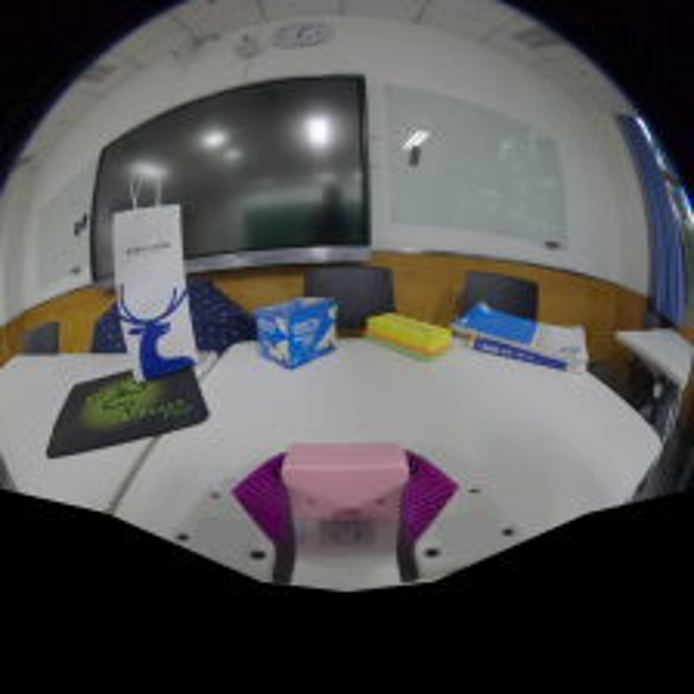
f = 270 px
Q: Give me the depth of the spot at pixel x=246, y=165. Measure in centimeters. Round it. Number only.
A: 115
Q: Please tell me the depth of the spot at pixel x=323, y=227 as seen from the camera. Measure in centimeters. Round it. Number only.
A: 134
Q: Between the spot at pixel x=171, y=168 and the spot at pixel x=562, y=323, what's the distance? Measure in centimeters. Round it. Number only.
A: 308
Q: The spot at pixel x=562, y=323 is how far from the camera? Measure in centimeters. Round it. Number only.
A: 176
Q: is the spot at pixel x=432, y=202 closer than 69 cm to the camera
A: no
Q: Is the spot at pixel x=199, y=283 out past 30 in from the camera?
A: yes
